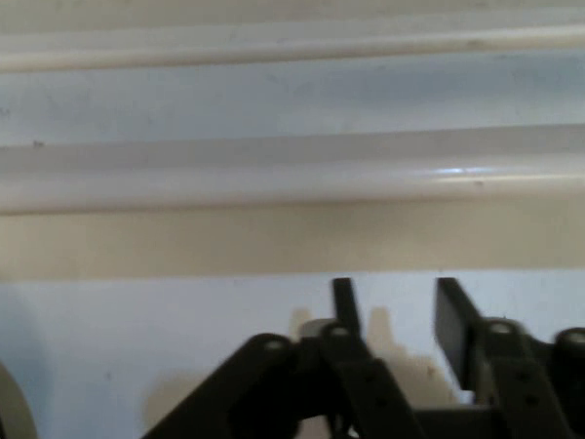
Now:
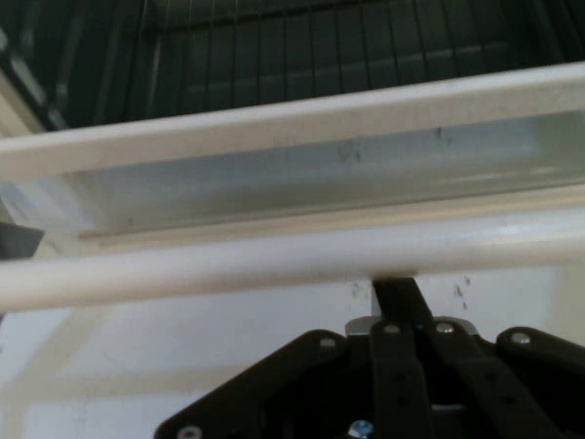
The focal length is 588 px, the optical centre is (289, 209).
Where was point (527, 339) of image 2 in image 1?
on the gripper
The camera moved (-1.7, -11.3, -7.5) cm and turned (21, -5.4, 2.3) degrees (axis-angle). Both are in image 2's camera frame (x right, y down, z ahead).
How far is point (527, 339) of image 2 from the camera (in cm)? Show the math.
In image 1: it moves with the camera, so can't triangulate
Estimated depth ≈ 13.2 cm
